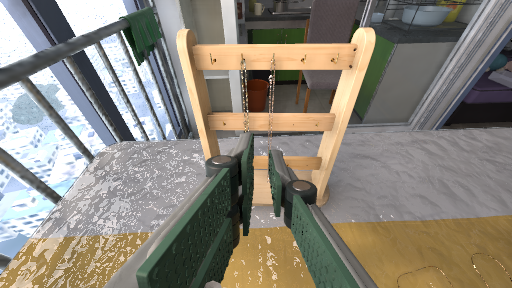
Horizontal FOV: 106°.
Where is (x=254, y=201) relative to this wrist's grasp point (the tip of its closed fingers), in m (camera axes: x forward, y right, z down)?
(0.225, -0.008, 0.094)

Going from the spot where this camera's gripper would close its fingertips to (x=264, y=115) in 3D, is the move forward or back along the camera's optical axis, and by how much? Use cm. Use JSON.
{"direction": "forward", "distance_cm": 12.7}

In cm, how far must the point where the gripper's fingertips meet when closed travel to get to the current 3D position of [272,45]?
15.6

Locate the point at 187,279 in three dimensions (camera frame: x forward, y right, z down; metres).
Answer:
(0.069, -0.024, 0.048)

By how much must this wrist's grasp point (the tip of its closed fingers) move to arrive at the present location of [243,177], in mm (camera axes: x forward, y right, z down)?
(-49, -13, -3)

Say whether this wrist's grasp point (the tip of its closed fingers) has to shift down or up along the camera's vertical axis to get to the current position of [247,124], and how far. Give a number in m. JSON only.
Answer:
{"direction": "up", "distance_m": 0.056}

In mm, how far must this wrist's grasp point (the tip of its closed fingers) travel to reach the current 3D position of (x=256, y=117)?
145

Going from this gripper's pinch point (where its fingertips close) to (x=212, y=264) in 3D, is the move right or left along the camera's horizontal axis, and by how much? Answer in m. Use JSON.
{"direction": "left", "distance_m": 0.026}

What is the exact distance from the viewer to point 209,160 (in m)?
0.12

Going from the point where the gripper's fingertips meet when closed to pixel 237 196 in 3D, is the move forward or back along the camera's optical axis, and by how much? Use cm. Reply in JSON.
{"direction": "back", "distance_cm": 5.2}

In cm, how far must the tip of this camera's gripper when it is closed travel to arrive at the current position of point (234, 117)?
15.1

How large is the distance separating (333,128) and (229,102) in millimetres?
1646

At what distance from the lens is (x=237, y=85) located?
56.11 inches

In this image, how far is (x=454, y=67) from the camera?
1.34m

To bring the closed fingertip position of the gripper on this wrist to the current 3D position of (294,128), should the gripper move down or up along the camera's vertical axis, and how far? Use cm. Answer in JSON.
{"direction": "up", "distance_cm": 5.0}

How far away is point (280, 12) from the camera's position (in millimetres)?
1978

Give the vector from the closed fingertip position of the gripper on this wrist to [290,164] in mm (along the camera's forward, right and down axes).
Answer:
(198, 61, 15)

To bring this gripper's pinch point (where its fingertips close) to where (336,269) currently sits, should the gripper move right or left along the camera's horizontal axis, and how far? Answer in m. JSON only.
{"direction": "right", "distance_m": 0.024}

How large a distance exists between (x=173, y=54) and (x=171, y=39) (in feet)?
0.30

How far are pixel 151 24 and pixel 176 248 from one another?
1.20 meters
